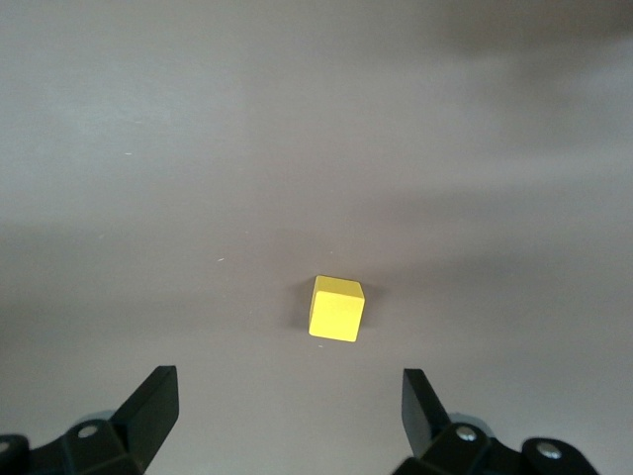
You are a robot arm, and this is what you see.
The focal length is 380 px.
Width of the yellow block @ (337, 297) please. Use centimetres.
roughly 5.0 centimetres
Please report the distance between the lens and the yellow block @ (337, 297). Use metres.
I'd estimate 0.384 metres.
